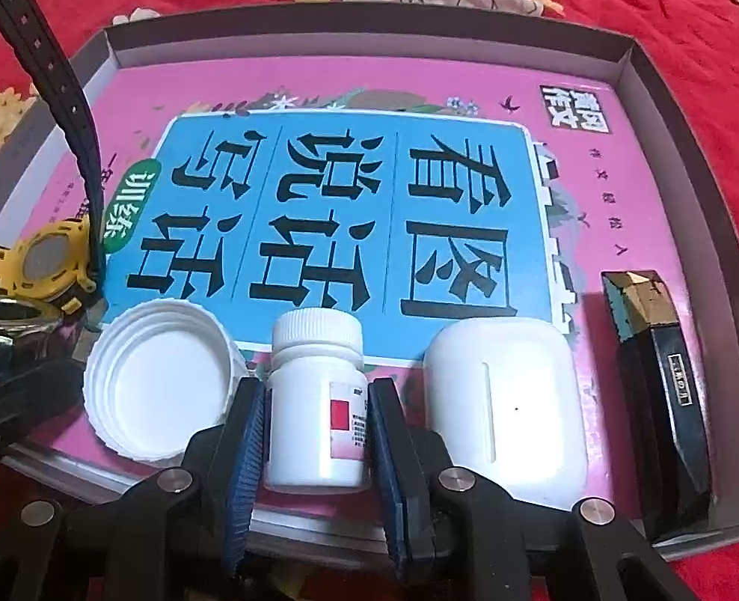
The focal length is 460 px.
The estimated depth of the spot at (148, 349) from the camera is 132mm.
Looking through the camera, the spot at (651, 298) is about 125mm away.
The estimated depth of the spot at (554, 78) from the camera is 207mm.
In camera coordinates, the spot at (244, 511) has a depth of 84mm.
